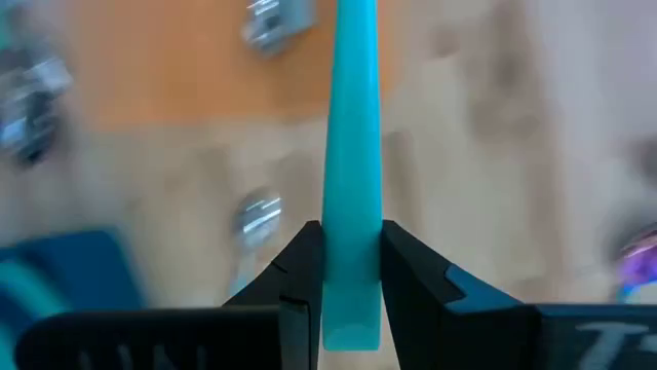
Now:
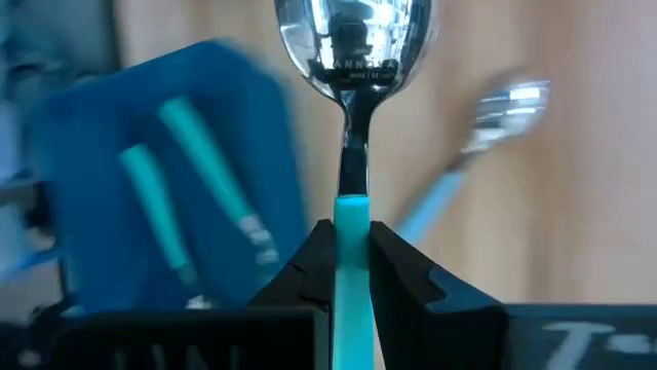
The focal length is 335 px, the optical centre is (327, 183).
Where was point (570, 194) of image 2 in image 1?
hidden
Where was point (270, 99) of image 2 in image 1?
[103, 248]
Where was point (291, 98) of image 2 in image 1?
[122, 244]
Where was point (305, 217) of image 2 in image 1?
hidden
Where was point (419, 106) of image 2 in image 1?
[223, 241]
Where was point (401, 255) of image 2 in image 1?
on the gripper
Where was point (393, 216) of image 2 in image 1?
hidden
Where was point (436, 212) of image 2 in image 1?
hidden
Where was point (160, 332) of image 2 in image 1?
on the gripper
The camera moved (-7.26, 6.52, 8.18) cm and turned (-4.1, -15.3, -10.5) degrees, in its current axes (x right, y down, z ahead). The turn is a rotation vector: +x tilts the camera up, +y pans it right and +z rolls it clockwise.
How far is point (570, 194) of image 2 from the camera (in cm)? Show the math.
Match in image 1: hidden, so can't triangulate
Depth by eye ≈ 18.3 cm
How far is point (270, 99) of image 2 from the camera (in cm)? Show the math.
Match in image 1: (103, 248)
Lens distortion: small
Corrected for the turn = (103, 248) rotated by (4.1, 15.3, 10.5) degrees = (211, 188)
Disparity in y = 188 − 99 = 89 px
Pixels from centre = 188 − 183 = 5 px
Depth = (focal length × move down − pixels from centre × move ahead) ÷ disparity = (335 × 6.52 − 5 × 8.18) ÷ 89 = (2184.2 − 40.9) ÷ 89 = 2143.3 ÷ 89 = 24.1 cm
